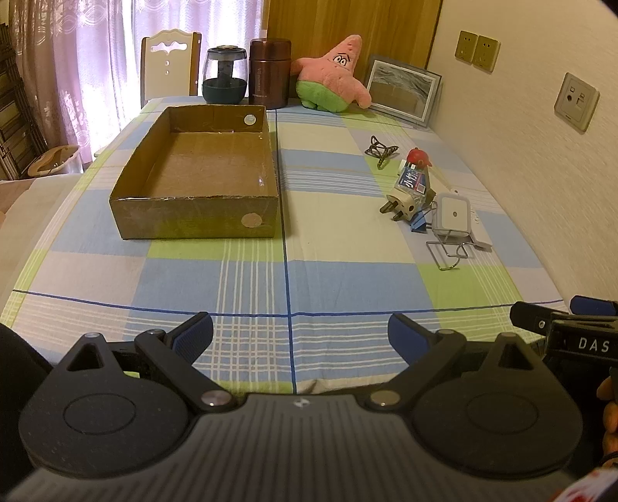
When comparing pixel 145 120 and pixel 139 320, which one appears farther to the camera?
pixel 145 120

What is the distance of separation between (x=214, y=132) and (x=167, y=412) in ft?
2.017

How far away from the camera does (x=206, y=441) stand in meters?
0.045

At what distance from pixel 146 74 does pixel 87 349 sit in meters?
1.633

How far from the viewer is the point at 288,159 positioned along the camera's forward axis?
52.1 cm

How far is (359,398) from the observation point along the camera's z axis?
60mm

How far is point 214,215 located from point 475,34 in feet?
2.475

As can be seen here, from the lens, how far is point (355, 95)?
0.694m

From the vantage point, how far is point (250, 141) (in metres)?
0.553

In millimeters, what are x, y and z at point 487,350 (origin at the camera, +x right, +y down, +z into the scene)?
(62, 35, 76)

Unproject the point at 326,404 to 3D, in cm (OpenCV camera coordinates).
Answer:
(0.6, 3.6, 5.8)

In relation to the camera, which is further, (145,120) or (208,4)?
(208,4)

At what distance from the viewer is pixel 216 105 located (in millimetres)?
540

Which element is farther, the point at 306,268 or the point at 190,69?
the point at 190,69

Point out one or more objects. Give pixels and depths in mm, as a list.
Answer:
- curtains (97, 58): 1126 mm

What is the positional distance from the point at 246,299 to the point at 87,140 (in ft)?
6.576

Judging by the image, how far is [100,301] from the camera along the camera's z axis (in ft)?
0.875

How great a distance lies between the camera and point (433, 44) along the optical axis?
2.225 ft
